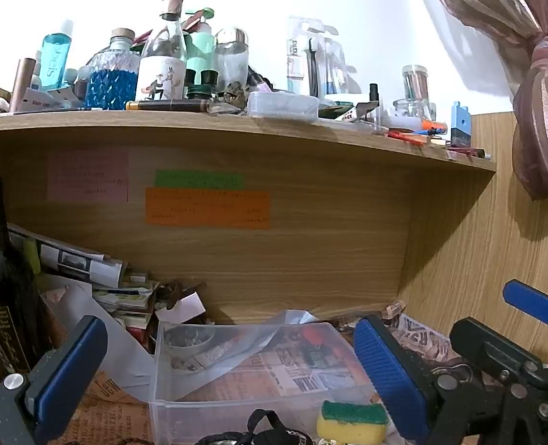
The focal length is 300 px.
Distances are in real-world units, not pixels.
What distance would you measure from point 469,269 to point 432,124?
0.25 m

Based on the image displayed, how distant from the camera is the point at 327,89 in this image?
0.46 meters

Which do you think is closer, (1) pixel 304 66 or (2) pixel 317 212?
(1) pixel 304 66

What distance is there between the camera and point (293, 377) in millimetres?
401

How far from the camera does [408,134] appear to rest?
33.6 centimetres

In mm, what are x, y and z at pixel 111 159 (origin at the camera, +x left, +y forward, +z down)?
(254, 413, -104)

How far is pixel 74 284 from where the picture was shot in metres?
0.30

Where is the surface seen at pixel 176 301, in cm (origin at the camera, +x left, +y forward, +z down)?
(14.1, 40.7, 11.6)

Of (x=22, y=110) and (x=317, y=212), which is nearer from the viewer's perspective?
(x=22, y=110)

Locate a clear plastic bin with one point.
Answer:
(183, 410)

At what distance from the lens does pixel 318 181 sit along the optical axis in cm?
52.3

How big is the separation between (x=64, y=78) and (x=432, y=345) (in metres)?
0.79

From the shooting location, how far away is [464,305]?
0.43 meters

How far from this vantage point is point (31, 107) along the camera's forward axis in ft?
0.70

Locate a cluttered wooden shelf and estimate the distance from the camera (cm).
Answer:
[212, 122], 24.9 cm

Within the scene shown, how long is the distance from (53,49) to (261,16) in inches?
14.49

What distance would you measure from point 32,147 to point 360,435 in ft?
1.95

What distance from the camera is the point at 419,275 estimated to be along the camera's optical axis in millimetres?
556

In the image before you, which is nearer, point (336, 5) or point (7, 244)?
point (7, 244)
